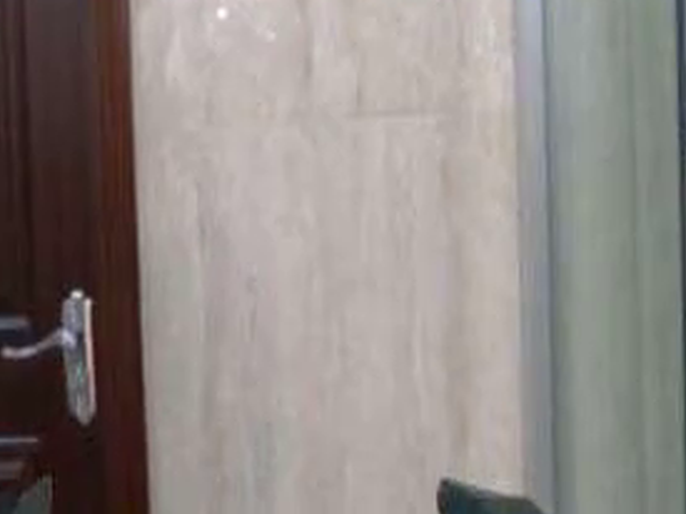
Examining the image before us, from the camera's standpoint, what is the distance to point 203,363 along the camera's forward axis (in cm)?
107.4

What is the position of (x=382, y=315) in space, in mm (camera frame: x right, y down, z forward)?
(47, 57, 1094)

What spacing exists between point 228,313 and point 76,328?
0.239 m

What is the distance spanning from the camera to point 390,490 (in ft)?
3.622

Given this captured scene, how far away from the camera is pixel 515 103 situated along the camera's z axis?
109.9 centimetres

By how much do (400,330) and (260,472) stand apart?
23.4cm

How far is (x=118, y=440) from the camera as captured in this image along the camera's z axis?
3.453 ft

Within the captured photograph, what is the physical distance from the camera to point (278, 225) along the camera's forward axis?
3.538 ft

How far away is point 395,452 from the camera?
1.103 meters

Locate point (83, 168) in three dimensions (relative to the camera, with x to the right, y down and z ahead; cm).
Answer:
(-37.9, -9.7, 113.4)

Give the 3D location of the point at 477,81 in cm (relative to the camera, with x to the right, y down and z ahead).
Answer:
(16.9, -17.3, 109.9)

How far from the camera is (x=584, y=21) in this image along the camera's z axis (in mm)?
1067

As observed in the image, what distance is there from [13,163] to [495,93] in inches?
26.68

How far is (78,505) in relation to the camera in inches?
45.12

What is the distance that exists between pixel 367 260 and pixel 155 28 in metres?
0.367

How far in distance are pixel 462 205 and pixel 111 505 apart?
0.555m

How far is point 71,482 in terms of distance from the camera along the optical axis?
1144mm

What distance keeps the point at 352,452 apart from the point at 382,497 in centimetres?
6.0
